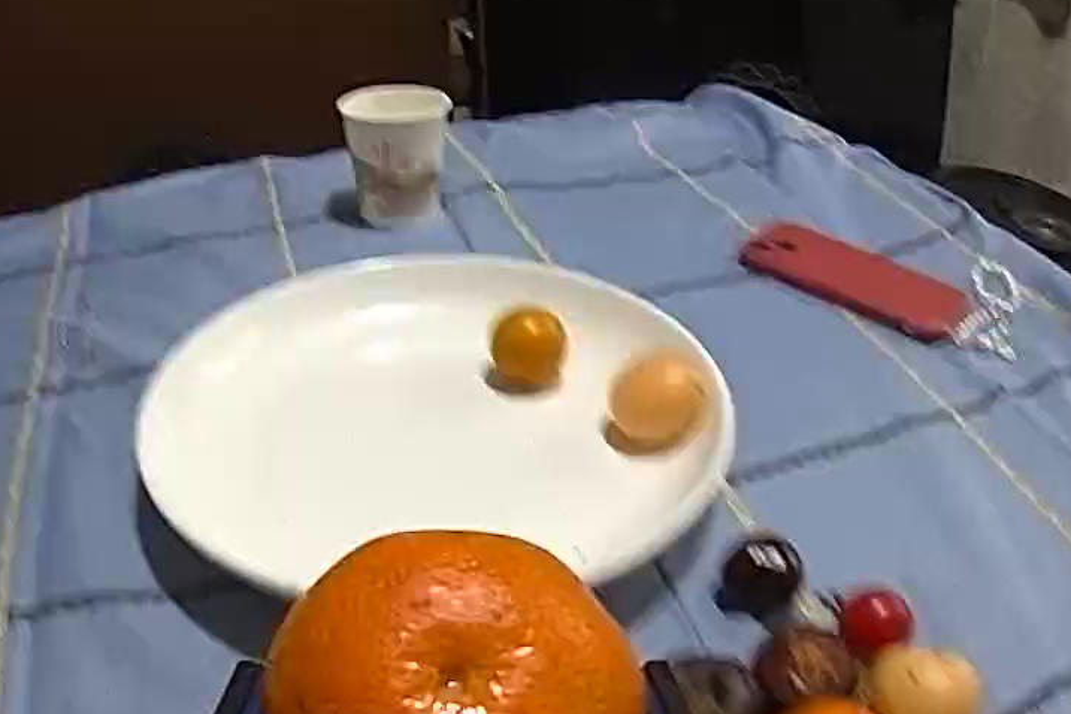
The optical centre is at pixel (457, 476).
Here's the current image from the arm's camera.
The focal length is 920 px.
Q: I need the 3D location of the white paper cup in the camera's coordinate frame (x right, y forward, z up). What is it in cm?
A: (-3.6, 55.2, 21.5)
